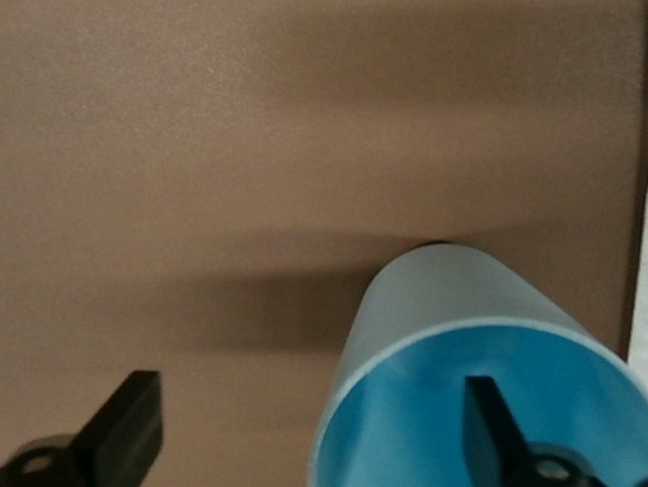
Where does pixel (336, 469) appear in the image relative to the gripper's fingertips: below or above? Below
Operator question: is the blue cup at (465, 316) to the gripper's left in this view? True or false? False
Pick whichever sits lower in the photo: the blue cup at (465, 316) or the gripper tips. The gripper tips
